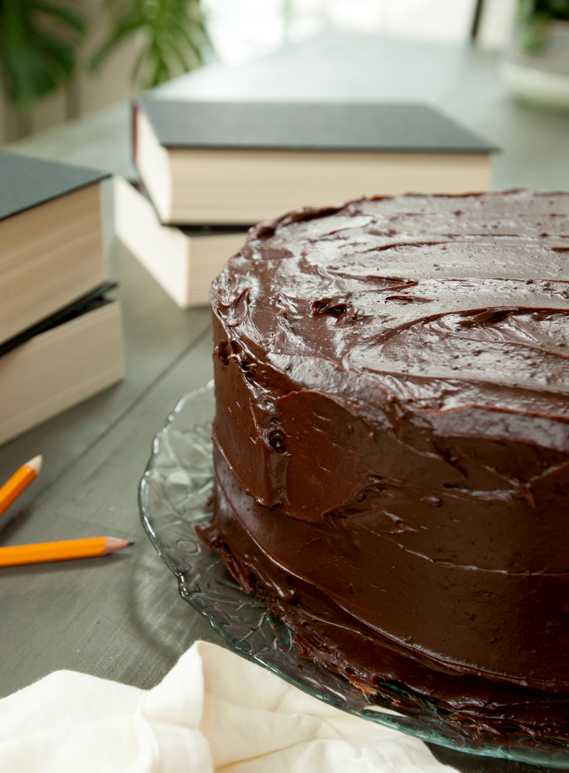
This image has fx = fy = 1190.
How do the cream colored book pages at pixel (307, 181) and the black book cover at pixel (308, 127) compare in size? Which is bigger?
Larger one: the black book cover.

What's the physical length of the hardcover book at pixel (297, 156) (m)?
It's 0.250 m long.

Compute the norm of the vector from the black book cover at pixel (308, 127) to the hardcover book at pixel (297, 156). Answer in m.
~0.054 m

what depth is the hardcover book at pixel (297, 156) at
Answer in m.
The depth is 0.812 m.

